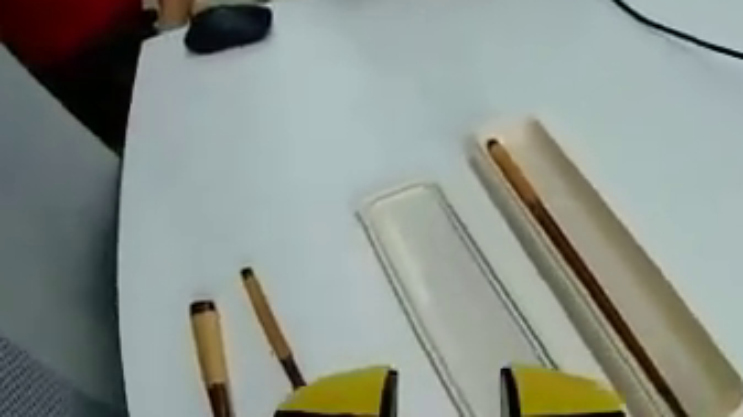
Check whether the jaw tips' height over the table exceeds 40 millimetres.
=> yes
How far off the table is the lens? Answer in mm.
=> 231 millimetres
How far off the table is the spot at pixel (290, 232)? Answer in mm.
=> 0 millimetres
